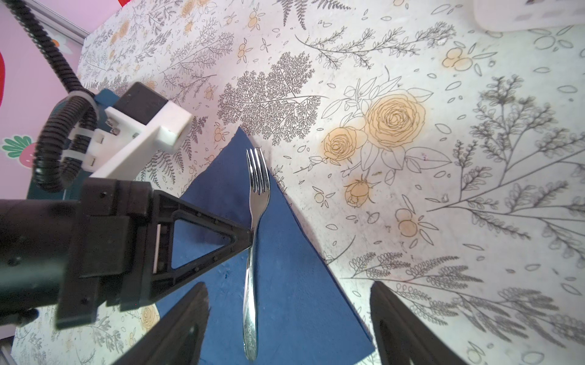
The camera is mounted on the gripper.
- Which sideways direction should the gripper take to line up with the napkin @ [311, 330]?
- Right
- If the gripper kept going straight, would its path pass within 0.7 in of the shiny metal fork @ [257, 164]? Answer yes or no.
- No
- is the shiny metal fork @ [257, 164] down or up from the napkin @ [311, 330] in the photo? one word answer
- Up
